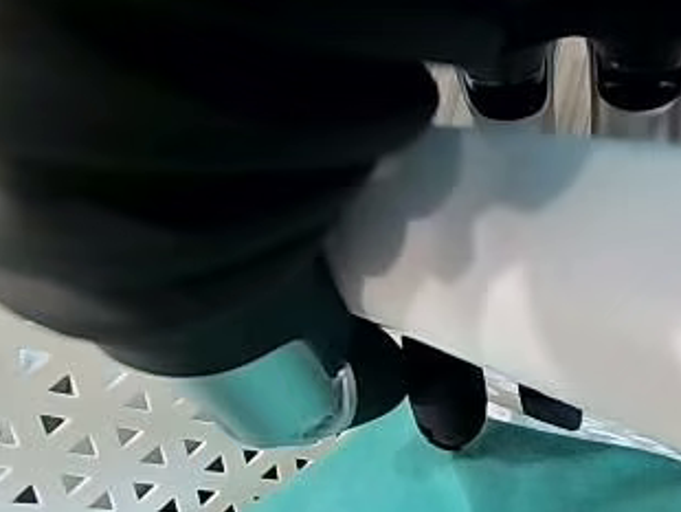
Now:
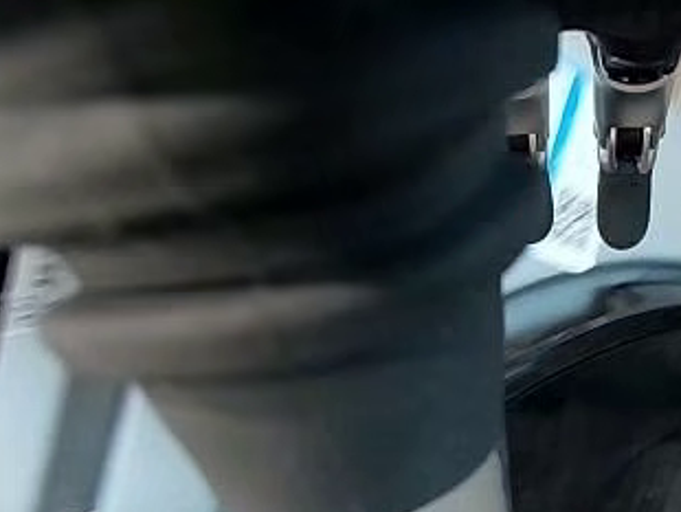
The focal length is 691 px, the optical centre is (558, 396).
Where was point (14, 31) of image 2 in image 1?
on the gripper
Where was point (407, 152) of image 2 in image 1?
on the gripper
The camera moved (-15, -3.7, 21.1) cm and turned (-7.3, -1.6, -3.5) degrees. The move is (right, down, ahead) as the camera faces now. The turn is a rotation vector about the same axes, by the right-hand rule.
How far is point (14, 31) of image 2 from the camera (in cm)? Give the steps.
Match in image 1: it moves with the camera, so can't triangulate
Depth ≈ 4.2 cm
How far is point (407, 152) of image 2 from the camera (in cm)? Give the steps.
Match in image 1: it moves with the camera, so can't triangulate
Depth ≈ 5.3 cm
